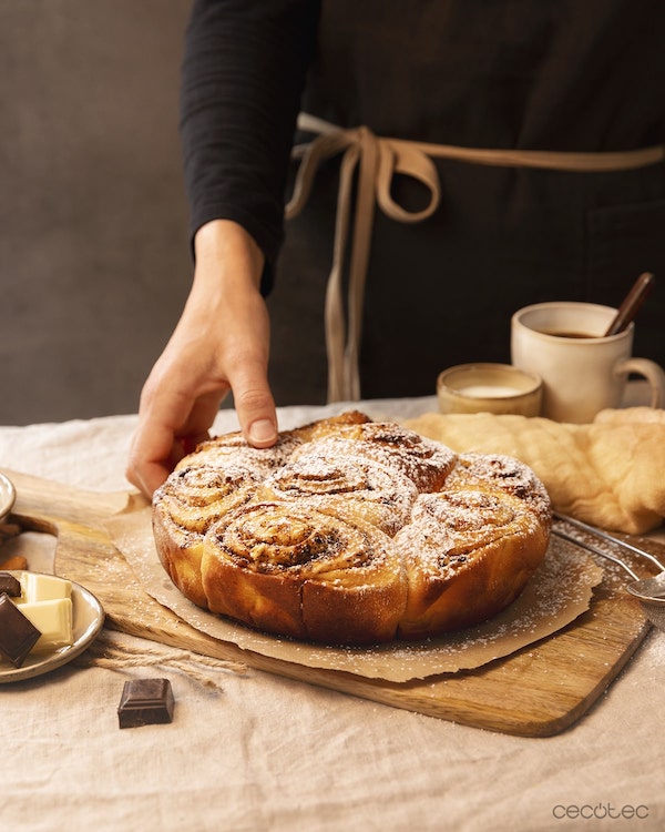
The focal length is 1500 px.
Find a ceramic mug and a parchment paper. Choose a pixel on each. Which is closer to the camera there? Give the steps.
Ceramic mug: pixel (579, 358), depth ≈ 98.8 cm
Parchment paper: pixel (392, 657), depth ≈ 76.5 cm
Comparison: 76.5 < 98.8
Closer to the camera: parchment paper
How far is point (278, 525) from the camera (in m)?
0.774
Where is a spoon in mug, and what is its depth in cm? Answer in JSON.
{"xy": [632, 303], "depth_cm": 99.7}
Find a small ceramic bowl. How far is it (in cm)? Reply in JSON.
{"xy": [489, 389], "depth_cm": 101.9}
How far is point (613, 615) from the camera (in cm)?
80.9
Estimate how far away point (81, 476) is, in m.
1.000
